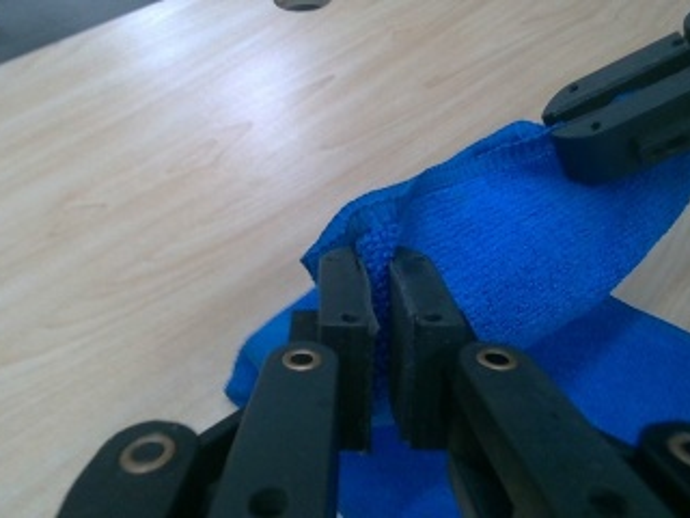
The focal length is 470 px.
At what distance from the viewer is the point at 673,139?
0.128 metres

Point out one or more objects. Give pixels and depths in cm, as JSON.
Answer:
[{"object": "blue cloth", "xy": [514, 227], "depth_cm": 11.8}]

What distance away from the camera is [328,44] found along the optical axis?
0.345 meters

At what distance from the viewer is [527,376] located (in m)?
0.065

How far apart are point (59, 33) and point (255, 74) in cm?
153.4

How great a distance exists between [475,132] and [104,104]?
240 mm

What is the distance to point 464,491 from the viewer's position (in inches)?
2.64

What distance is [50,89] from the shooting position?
1.027ft

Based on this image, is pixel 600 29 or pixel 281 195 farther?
pixel 600 29

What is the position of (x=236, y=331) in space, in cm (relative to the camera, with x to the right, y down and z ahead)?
(-4.8, 3.2, 20.4)

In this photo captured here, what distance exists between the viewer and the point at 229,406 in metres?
0.184

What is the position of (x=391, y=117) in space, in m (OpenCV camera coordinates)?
(0.028, -0.088, 0.293)

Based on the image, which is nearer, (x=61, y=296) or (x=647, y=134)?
(x=647, y=134)

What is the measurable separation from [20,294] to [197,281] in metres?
0.084

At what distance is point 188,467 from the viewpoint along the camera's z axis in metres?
0.054

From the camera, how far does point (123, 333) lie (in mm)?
203

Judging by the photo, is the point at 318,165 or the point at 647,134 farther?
the point at 318,165

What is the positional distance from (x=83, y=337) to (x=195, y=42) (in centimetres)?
24.7
